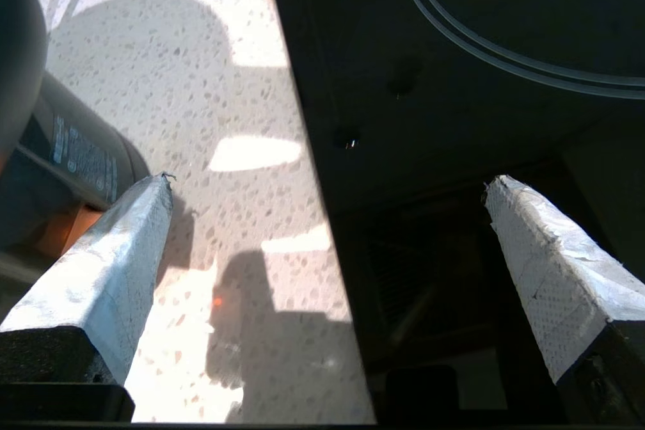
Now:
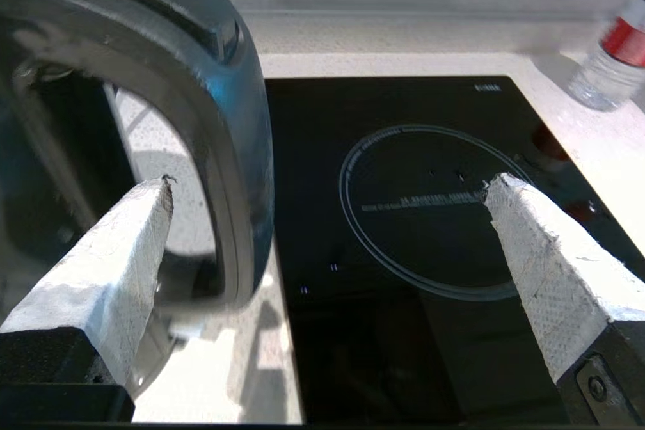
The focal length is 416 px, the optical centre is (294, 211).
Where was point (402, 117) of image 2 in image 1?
out of view
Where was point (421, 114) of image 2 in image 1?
out of view
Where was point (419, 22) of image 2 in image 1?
out of view
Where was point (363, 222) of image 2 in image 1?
[456, 10]
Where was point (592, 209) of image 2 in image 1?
out of view
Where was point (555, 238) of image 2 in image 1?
on the gripper
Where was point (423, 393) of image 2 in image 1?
hidden
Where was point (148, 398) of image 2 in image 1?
hidden
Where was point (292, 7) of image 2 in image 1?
out of view
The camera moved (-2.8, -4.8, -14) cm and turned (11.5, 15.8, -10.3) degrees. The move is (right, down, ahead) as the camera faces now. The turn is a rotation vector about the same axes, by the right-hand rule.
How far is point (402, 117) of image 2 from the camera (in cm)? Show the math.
Match in image 1: out of view, so can't triangulate
Depth ≈ 42.7 cm
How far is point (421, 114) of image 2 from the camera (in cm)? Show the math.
Match in image 1: out of view, so can't triangulate
Depth ≈ 43.3 cm
